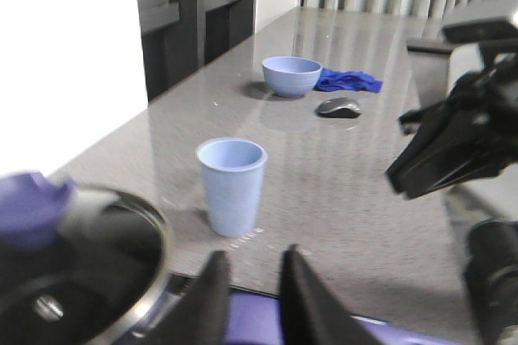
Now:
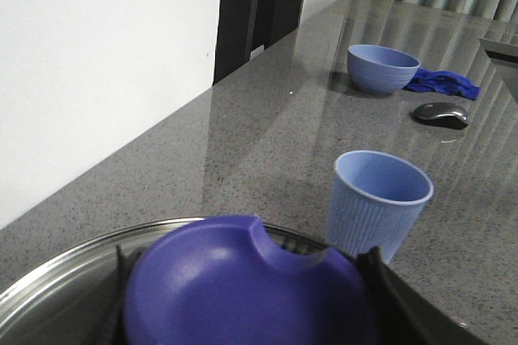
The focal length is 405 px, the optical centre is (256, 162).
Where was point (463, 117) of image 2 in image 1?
[356, 107]
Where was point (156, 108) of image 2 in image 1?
[92, 129]
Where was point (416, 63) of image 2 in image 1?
[318, 67]
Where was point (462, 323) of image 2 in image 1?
[305, 252]
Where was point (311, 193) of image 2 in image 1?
hidden
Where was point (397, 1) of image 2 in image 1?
[339, 10]
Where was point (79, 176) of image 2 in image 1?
hidden
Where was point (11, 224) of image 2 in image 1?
out of view
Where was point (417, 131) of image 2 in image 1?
[317, 123]
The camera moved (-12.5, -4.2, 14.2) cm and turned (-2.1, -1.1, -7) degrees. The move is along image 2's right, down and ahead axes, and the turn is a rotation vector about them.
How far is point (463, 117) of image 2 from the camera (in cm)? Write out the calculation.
Same point in image 1: (356, 107)
Lens distortion: small
Without the rotation = (356, 107) rotated by (2.1, 1.1, 7) degrees = (372, 105)
Shift in x = 372 − 463 = -91 px
Pixels from centre = 372 − 256 = 116 px
Depth = (focal length × move right − pixels from centre × move ahead) ÷ shift = (405 × (-12.5) − 116 × 14.2) ÷ (-91) = (-5062.5 − 1647.2) ÷ (-91) = -6709.7 ÷ (-91) = 73.7 cm
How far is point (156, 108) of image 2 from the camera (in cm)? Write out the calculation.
Same point in image 1: (92, 129)
Lens distortion: small
Without the rotation = (92, 129) rotated by (2.1, 1.1, 7) degrees = (106, 95)
Shift in x = 106 − 156 = -50 px
Pixels from centre = 106 − 256 = -150 px
Depth = (focal length × move right − pixels from centre × move ahead) ÷ shift = (405 × (-12.5) − (-150) × 14.2) ÷ (-50) = (-5062.5 − (-2130)) ÷ (-50) = -2932.5 ÷ (-50) = 58.6 cm
